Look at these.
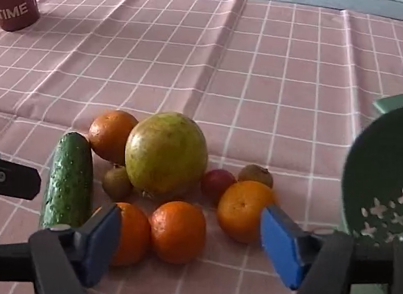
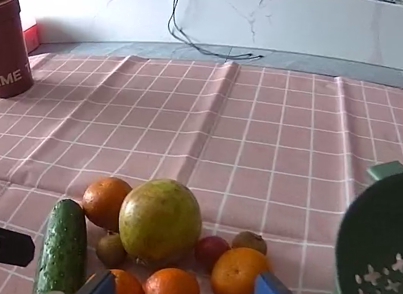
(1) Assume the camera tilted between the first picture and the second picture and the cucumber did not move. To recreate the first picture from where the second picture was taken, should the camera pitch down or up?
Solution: down
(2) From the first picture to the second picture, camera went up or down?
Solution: up
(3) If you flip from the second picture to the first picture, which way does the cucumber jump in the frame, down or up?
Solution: up
